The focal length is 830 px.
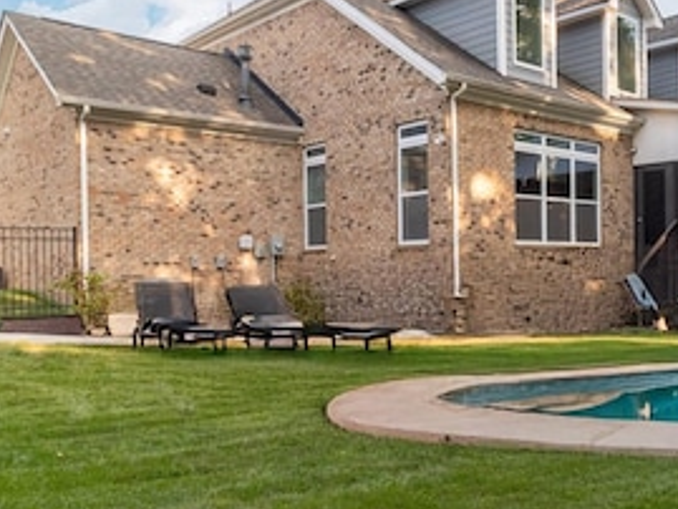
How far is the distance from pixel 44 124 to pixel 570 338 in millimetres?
10391

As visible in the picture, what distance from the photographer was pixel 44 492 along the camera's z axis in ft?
15.3

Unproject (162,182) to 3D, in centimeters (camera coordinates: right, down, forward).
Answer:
(-304, -128, 1609)

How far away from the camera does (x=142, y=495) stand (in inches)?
177

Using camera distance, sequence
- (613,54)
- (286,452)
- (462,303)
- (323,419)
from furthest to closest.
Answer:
(613,54), (462,303), (323,419), (286,452)

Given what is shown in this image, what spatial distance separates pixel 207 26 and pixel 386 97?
6911 mm

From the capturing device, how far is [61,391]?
8.19 m

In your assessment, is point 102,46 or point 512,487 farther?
point 102,46

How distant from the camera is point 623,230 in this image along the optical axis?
55.7 feet

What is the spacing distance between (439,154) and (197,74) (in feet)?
20.1

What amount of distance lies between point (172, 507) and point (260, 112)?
14171 millimetres

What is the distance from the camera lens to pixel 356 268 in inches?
650

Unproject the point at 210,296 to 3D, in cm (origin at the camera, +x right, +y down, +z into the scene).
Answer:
(-232, 81, 1668)

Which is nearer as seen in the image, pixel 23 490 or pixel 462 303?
pixel 23 490

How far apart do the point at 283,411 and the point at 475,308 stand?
810cm

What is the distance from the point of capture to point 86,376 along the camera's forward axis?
30.2 feet

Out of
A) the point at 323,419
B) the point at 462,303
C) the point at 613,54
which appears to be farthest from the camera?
the point at 613,54

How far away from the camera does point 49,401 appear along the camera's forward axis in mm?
7641

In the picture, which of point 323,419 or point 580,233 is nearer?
point 323,419

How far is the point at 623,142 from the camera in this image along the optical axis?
17148 millimetres

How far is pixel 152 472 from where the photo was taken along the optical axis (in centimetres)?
501

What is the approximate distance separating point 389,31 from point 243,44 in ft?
16.7

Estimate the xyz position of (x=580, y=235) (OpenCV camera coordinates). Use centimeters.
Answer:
(489, -40, 1627)
